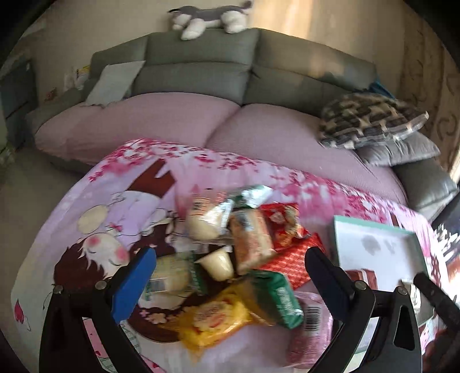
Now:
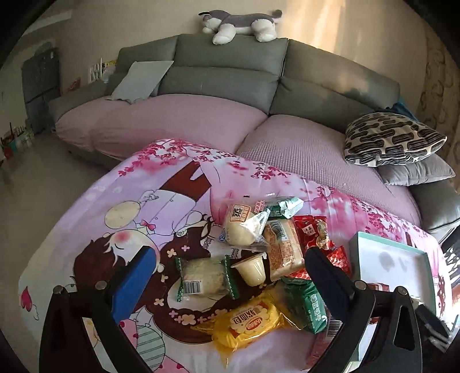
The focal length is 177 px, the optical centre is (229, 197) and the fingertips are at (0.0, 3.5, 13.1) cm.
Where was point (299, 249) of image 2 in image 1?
[266, 239]
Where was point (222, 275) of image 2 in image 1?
[187, 271]
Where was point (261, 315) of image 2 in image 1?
[224, 312]
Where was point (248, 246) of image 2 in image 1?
[214, 239]
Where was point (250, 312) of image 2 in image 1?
[213, 308]
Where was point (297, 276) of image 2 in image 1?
[266, 268]
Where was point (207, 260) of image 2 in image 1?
[171, 256]
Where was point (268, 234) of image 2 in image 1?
[233, 226]
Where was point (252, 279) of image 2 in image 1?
[218, 274]
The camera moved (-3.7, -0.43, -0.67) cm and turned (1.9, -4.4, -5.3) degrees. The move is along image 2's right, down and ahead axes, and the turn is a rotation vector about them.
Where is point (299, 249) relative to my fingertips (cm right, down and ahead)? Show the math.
Match in image 1: (266, 239)
Lens distortion: too large to triangulate
Depth by eye ≈ 23.0 cm
Right of the camera ≈ 9.9 cm
Down from the camera ≈ 7.4 cm
Offset = (right, down, depth) - fingertips = (9.9, 7.4, 23.0) - (0.0, 3.5, 13.1) = (9.9, 3.9, 9.9) cm
Between the fingers? no
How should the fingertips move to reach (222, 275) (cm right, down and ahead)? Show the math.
Match in image 1: (187, 271)
Lens distortion: too large to triangulate
Depth by eye ≈ 20.5 cm
Right of the camera ≈ -0.8 cm
Down from the camera ≈ 9.7 cm
Offset = (right, down, depth) - fingertips = (-0.8, 9.7, 20.5) - (0.0, 3.5, 13.1) = (-0.8, 6.2, 7.4) cm
Between the fingers? no
